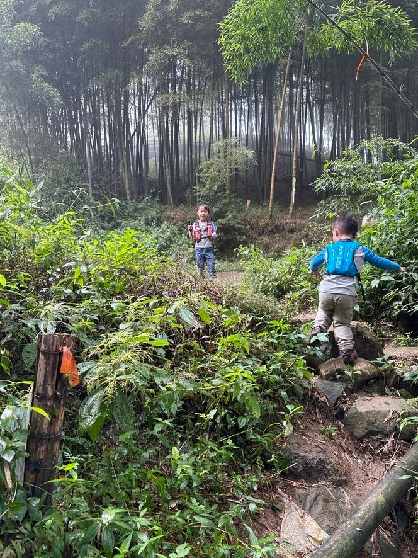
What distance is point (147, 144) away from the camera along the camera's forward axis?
488 inches

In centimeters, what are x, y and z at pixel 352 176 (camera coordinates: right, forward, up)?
(152, 474, 108)

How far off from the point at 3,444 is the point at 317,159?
40.6 ft

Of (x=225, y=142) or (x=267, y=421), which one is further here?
(x=225, y=142)

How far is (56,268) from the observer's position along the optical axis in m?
2.48

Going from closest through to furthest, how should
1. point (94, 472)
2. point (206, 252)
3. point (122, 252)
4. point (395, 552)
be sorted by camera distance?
point (94, 472) < point (395, 552) < point (122, 252) < point (206, 252)

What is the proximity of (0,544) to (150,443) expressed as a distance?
0.79m

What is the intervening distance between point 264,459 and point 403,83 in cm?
1065

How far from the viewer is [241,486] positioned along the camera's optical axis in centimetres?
197

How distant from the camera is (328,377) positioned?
2.91 metres

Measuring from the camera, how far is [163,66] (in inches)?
422

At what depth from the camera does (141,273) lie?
8.87 ft

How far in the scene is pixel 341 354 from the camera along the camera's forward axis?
302 cm

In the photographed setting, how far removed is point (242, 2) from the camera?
7.29 meters

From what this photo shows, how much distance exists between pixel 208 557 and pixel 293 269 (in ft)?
11.1

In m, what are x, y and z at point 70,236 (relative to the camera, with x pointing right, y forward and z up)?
(-0.87, 2.78, 0.27)

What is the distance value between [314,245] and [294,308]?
269 centimetres

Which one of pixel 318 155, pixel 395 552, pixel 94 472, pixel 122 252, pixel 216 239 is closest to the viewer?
pixel 94 472

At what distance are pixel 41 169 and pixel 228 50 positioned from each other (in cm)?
585

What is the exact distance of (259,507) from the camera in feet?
6.32

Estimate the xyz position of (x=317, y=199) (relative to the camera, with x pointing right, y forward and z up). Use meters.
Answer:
(2.88, 11.86, 2.11)

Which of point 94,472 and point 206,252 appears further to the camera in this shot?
point 206,252

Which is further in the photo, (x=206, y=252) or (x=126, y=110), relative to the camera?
(x=126, y=110)
